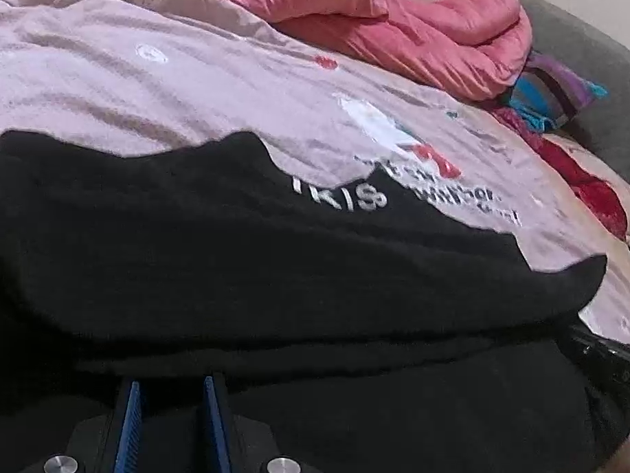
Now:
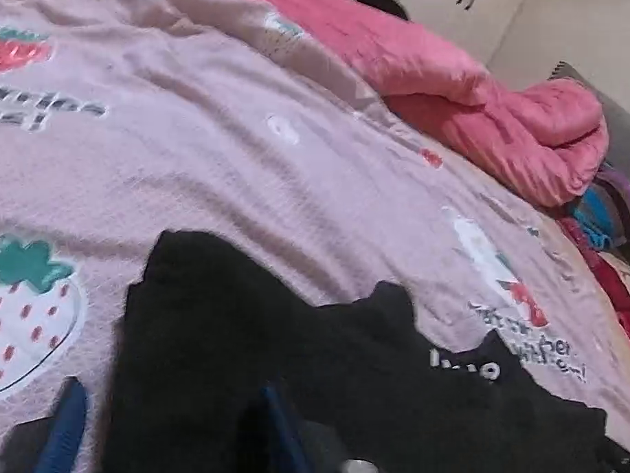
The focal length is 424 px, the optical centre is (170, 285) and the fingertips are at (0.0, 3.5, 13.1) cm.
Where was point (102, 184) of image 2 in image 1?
out of view
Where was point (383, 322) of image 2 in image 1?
[234, 164]
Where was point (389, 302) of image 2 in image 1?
[240, 147]
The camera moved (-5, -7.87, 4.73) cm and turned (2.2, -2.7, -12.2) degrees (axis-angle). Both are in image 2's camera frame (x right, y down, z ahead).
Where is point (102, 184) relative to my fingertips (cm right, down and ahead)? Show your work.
In image 1: out of view, so can't triangulate
Depth ≈ 21.2 cm
Right of the camera ≈ -3.5 cm
Down from the camera ≈ -5.2 cm
Offset = (right, down, depth) − fingertips = (-3.5, -5.2, 21.2) − (0.0, 3.5, 13.1) = (-3.5, -8.7, 8.1) cm
Is that point where the fingertips would close? no
